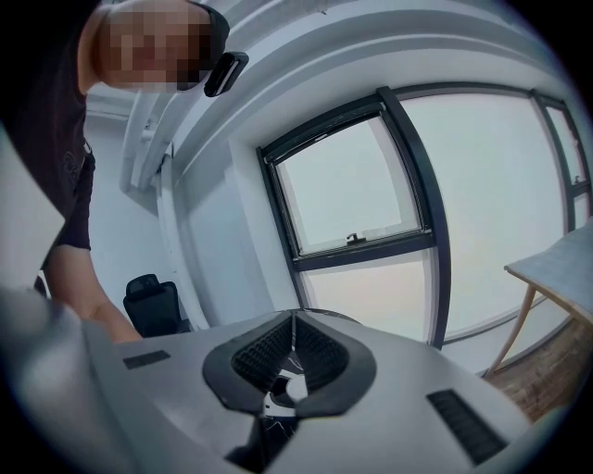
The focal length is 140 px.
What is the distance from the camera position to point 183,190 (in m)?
1.03

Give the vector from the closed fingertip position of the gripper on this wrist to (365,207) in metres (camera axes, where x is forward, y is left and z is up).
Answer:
(0.658, -0.412, 0.249)

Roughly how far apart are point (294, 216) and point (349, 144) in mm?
583

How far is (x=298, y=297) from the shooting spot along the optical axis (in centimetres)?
93.7

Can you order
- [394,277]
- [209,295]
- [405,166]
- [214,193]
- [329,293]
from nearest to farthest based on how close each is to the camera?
1. [405,166]
2. [394,277]
3. [214,193]
4. [329,293]
5. [209,295]

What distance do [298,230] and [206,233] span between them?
0.68m

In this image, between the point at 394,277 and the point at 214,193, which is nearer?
the point at 394,277

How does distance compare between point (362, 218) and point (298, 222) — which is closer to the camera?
point (362, 218)

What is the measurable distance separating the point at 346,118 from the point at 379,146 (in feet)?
0.82

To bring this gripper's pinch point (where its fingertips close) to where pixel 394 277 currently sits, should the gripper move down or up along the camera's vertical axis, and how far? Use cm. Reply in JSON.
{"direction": "down", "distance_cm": 16.6}

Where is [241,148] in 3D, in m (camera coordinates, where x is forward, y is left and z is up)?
(0.764, 0.351, 0.590)

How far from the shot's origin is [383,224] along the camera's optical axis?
0.74 metres

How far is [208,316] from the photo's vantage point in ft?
3.60

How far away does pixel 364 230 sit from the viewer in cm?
79.1

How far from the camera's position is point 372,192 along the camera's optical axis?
0.73m

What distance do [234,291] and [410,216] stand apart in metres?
1.17

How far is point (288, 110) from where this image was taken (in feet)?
2.03

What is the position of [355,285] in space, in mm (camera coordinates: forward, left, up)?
(852, -383, -290)

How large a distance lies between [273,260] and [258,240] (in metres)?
0.16

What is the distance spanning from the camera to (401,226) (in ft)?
2.28

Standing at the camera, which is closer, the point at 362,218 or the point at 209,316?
the point at 362,218

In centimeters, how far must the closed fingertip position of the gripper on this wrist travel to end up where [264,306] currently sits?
74.0

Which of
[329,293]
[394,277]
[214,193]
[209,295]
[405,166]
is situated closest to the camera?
[405,166]

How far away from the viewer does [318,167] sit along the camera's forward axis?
2.711 feet

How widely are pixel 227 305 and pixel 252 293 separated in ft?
1.17

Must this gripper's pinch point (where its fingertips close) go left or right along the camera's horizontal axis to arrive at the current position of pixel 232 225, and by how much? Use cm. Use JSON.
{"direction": "left", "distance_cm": 36.9}

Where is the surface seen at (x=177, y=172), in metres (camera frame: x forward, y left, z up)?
(0.994, 1.105, 0.637)
